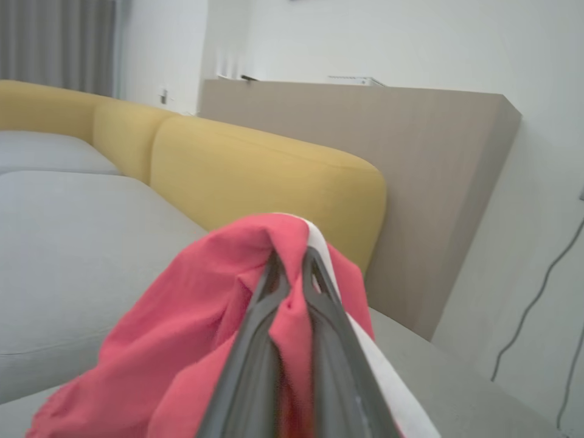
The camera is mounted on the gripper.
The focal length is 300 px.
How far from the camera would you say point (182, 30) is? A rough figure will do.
Approx. 183 centimetres.
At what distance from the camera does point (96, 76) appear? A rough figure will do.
Approx. 290 centimetres.
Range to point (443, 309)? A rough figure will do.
Approx. 100 centimetres.
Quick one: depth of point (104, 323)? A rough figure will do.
Approx. 48 centimetres.
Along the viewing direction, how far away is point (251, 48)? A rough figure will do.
Approx. 179 centimetres.
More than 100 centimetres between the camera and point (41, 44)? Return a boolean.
True
